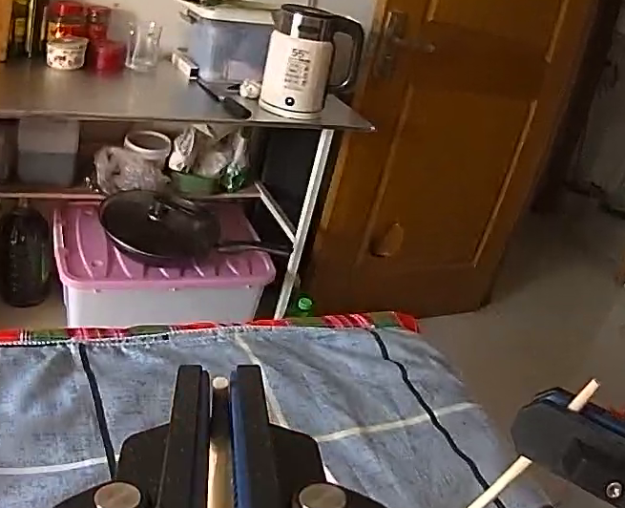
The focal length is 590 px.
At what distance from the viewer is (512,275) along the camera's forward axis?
98.88 inches

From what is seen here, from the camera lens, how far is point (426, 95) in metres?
1.52

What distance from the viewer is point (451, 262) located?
1.96 m

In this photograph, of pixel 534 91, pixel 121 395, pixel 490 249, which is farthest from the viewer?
pixel 490 249

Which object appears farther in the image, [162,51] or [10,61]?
[162,51]

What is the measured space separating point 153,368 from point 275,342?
0.14 m

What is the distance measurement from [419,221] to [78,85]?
1.06 metres

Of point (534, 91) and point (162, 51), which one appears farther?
point (534, 91)

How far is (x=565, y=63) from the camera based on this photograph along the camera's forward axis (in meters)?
1.69

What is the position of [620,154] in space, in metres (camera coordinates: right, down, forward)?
(2.086, -0.631, 3.509)

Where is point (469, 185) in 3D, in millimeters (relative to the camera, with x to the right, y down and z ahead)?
(497, -208, 1789)

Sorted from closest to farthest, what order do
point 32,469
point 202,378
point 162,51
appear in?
point 202,378, point 32,469, point 162,51

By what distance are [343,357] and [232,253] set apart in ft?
2.85

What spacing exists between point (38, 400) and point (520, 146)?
167.7 centimetres

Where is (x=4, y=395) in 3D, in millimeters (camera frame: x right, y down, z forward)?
(-273, 132, 467)

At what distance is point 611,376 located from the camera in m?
2.04

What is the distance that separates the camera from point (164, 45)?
147.9 centimetres

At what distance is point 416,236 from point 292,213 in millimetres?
469

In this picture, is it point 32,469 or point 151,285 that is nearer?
point 32,469

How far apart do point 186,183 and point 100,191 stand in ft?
0.76

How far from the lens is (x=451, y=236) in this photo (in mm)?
1885

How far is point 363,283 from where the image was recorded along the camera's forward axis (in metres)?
1.81

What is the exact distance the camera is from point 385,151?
156.7 cm
